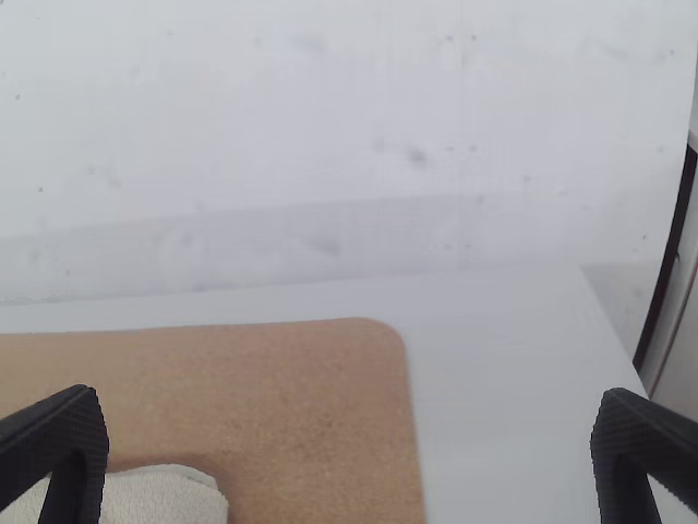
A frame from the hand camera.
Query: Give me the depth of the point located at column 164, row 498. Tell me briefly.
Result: It's roughly 309 millimeters from the lens.
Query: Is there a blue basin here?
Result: No, there isn't.
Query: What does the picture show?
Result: A brown mat lies on a white surface by a smudged white wall, with part of an off-white fabric-like item on the mat and dark gripper fingers at both sides.
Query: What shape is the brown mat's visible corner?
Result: The mat's visible corner is rounded.
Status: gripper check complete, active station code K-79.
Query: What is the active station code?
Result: The active station code is K-79.
